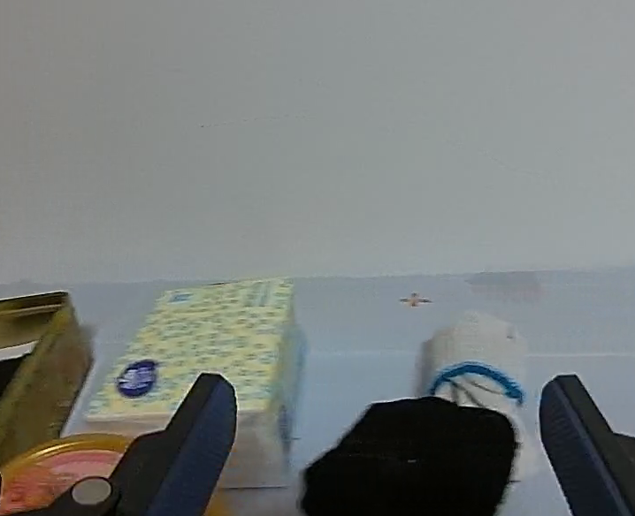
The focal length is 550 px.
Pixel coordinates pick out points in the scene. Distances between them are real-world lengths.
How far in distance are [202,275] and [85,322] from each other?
10.5cm

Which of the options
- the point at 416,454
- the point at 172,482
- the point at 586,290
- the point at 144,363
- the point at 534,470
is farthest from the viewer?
the point at 586,290

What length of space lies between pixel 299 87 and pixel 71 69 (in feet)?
0.622

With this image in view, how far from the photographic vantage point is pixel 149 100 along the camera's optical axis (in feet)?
1.252

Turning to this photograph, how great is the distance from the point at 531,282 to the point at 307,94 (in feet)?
0.669

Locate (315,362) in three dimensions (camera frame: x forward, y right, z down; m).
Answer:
(0.313, -0.002, 0.061)

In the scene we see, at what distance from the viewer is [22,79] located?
39.3 cm

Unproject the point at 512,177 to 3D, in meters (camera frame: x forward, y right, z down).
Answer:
(0.353, 0.133, -0.055)

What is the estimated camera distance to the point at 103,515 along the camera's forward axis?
0.233ft

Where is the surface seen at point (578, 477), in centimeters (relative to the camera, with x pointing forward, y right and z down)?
(8.4, 4.6, 4.0)

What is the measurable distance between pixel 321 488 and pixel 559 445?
10.4cm

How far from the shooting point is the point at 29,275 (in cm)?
48.3

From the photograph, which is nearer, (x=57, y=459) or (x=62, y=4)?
(x=57, y=459)

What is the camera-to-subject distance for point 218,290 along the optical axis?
0.997 feet

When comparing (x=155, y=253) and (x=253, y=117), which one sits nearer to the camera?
(x=253, y=117)

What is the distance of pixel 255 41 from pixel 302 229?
0.141 meters

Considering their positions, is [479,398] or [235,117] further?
[235,117]

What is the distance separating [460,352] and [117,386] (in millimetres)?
155

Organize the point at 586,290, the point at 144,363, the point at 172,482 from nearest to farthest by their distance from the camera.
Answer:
the point at 172,482 < the point at 144,363 < the point at 586,290

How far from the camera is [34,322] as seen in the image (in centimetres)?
33.8

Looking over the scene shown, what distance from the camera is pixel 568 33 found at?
0.989ft

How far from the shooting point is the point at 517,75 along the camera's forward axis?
0.322 m

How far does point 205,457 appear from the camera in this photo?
9.7 cm
